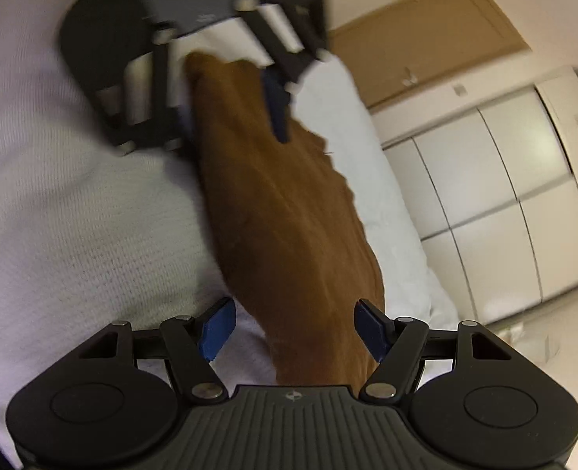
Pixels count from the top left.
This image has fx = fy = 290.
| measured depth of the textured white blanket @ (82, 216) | 9.1 cm |
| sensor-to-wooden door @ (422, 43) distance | 180.0 cm |
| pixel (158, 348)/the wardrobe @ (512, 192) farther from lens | the wardrobe @ (512, 192) |
